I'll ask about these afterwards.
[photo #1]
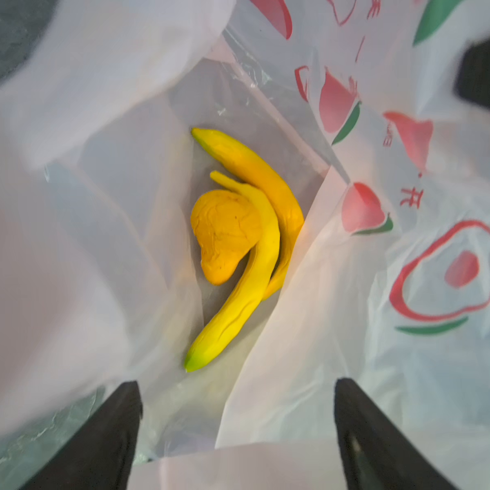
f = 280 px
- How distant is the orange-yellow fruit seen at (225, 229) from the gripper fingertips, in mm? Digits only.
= 164
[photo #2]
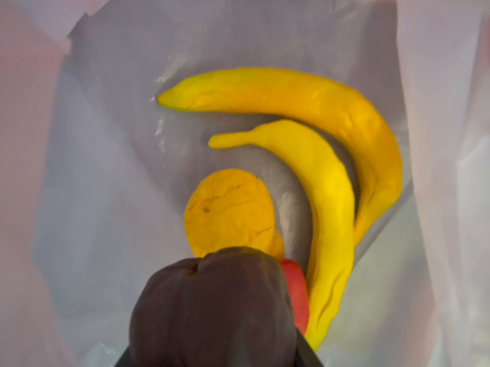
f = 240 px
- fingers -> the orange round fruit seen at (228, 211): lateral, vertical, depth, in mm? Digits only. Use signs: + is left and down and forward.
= [-11, -23, 63]
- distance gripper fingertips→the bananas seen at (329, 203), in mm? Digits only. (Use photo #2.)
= 117
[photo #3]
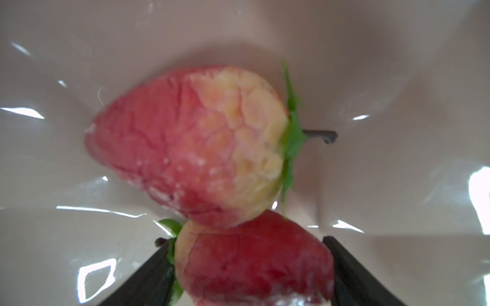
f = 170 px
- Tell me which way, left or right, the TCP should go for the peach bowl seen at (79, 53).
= left
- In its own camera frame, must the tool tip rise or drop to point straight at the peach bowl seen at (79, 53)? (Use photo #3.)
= up
